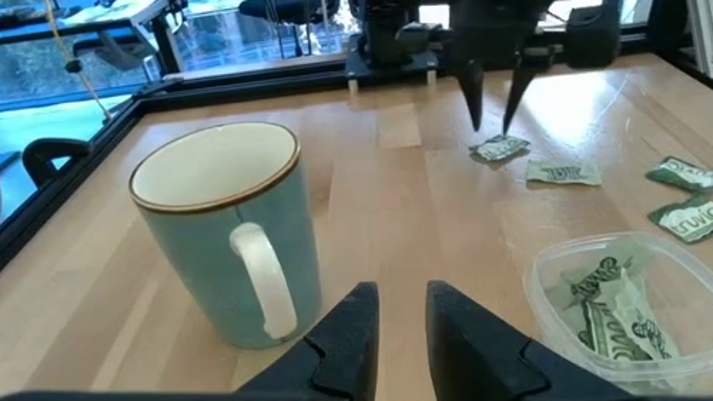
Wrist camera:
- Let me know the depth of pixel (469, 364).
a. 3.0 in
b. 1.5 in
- a
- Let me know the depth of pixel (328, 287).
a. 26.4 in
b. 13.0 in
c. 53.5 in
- b
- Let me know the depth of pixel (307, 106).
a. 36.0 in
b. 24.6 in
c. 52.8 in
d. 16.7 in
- b
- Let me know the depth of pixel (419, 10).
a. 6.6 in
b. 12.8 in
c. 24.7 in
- c
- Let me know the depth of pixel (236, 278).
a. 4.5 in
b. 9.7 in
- b
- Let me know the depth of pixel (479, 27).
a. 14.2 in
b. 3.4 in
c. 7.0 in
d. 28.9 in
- a
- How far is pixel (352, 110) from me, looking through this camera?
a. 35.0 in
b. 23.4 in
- b
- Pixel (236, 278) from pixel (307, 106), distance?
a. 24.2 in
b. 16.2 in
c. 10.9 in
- b
